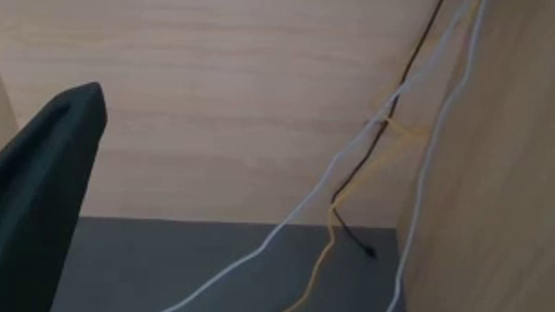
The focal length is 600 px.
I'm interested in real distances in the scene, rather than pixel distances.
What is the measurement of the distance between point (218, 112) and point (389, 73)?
0.293 m

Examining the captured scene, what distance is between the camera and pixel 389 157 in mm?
1080

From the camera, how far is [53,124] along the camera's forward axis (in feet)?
0.373

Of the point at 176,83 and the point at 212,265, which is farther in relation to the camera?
the point at 212,265

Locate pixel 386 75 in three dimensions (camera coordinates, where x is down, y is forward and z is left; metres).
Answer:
(-0.127, 0.943, -0.169)

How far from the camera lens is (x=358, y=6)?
0.846m

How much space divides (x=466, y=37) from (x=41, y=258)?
851mm

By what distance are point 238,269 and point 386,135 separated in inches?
15.44

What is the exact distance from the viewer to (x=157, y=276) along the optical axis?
45.63 inches

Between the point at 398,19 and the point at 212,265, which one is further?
the point at 212,265

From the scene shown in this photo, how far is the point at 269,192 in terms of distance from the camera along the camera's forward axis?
1176 mm

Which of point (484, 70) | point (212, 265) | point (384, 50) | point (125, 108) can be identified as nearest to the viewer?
point (484, 70)

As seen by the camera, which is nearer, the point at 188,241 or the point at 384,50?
the point at 384,50

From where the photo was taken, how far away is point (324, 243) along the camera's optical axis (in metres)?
1.213

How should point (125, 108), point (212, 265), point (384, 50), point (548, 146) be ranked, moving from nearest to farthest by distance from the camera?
point (548, 146)
point (384, 50)
point (125, 108)
point (212, 265)

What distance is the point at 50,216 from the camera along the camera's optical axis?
0.102m

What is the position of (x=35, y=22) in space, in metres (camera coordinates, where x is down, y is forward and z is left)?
(-0.196, 0.874, 0.357)

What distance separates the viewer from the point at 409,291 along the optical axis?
113.9cm

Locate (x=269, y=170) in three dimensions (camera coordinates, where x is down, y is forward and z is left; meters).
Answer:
(0.027, 1.128, 0.019)

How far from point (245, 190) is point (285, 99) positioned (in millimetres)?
258

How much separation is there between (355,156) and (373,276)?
258mm

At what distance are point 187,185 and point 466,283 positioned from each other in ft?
1.822

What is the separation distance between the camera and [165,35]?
2.927 ft
